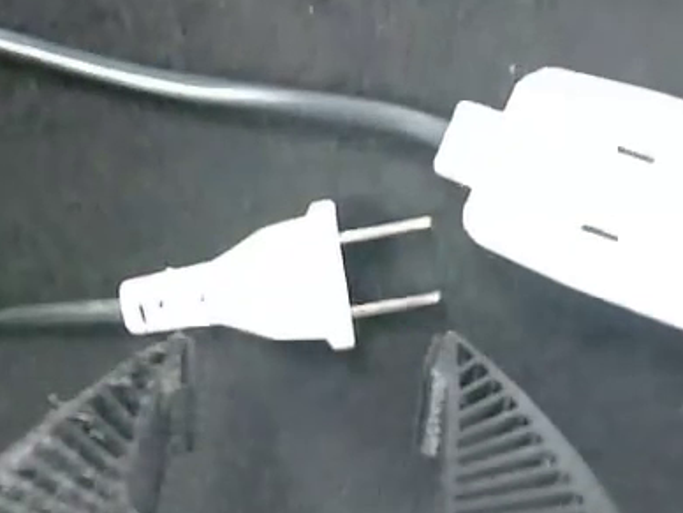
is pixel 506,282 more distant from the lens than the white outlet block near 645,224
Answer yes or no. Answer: Yes.
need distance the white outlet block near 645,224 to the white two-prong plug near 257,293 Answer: Best guess: 6.0 cm.
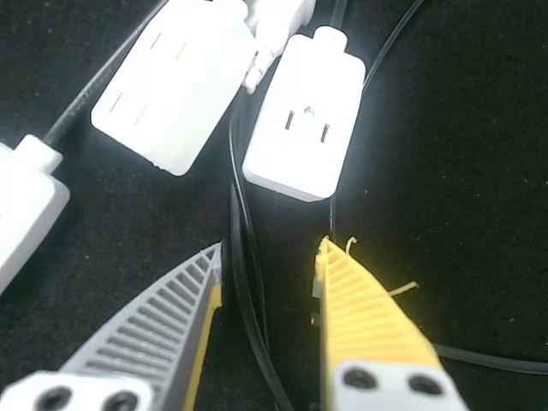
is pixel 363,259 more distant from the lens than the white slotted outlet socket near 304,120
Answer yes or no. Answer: Yes.
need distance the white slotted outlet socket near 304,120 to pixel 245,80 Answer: Best guess: 2.3 cm.
